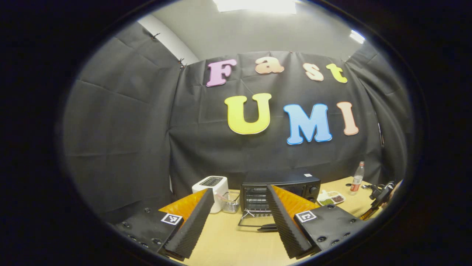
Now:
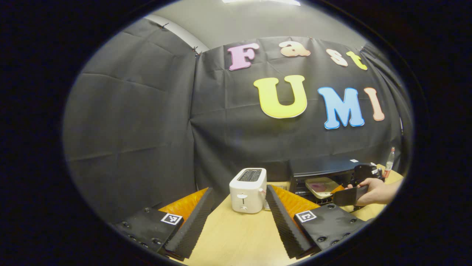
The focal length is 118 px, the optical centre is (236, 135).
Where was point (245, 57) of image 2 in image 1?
[221, 74]
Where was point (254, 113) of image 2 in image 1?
[222, 128]
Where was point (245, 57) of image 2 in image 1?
[222, 74]
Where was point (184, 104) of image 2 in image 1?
[164, 117]
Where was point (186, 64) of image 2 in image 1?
[170, 77]
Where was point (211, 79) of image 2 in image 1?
[189, 94]
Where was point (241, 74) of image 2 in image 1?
[216, 91]
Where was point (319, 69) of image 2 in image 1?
[290, 85]
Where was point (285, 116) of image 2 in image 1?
[249, 132]
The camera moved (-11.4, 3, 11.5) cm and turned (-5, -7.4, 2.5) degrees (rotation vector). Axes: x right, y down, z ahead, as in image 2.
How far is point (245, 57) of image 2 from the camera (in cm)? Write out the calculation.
Match in image 1: (222, 74)
Lens distortion: too large to triangulate
Depth ≈ 84.1 cm
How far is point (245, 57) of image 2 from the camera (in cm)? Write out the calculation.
Match in image 1: (222, 74)
Lens distortion: too large to triangulate
Depth ≈ 84.2 cm
